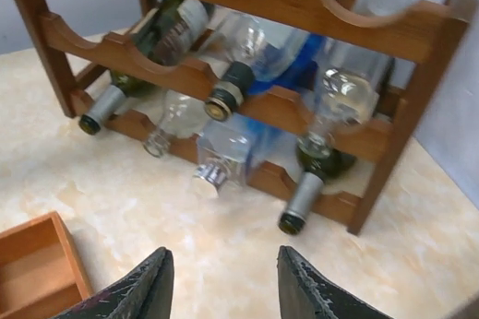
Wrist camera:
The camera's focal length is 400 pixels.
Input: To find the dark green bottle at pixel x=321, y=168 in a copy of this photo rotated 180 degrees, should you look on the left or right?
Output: left
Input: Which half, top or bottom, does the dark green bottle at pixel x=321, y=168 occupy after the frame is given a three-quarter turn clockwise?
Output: top
